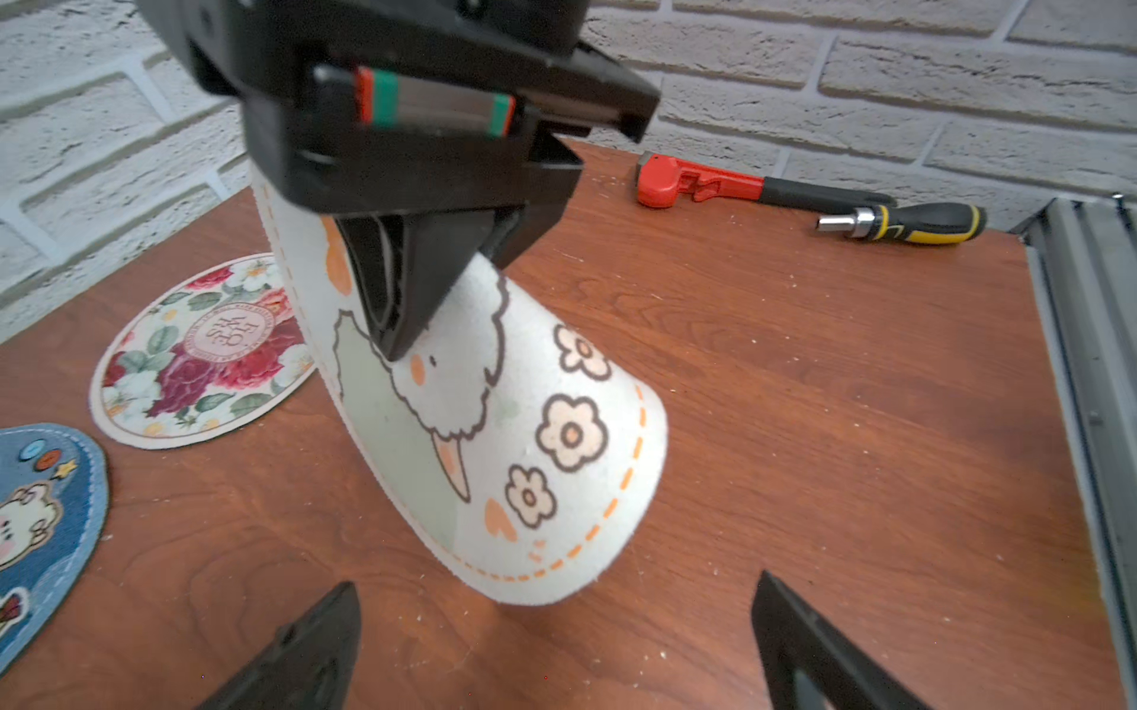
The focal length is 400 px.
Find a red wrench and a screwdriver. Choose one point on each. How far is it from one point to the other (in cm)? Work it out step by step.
Red wrench: at (694, 185), depth ~ 36.9 cm
Screwdriver: at (904, 222), depth ~ 31.2 cm
Offset in the image plane ~ 15.4 cm
Depth offset = 36.9 - 31.2 = 5.7 cm
Distance = sqrt(offset in the image plane**2 + depth offset**2) = sqrt(15.4**2 + 5.7**2) = 16.4 cm
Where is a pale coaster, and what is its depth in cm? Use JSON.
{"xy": [553, 443], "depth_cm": 10.0}
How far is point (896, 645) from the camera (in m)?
0.176
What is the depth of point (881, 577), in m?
0.191
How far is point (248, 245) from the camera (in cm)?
37.9
